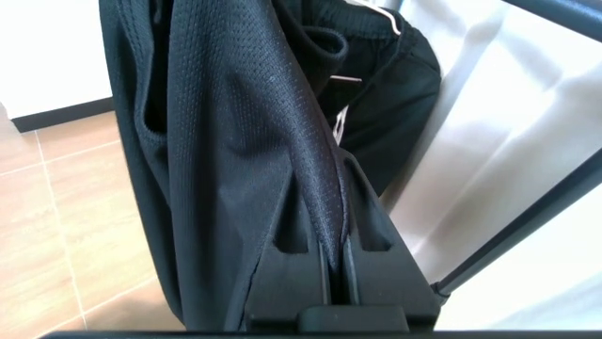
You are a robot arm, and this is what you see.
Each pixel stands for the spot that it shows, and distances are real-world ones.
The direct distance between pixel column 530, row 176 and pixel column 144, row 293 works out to one hundred sixteen centimetres.
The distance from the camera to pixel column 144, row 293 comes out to one hundred five centimetres.
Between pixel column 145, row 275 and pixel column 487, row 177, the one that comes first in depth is pixel column 487, row 177.
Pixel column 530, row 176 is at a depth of forty-seven centimetres.
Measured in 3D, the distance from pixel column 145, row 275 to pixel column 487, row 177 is one hundred twelve centimetres.
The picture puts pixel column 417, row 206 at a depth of sixty-six centimetres.
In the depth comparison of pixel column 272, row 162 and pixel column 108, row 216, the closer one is pixel column 272, row 162.
